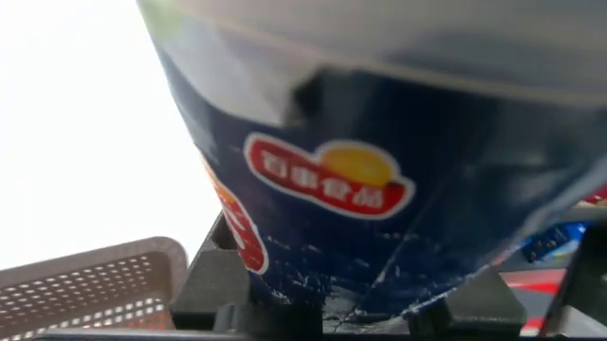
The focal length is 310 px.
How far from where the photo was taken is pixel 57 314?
324 mm

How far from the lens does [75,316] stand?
1.129 ft

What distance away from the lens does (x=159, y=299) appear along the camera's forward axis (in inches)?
14.43
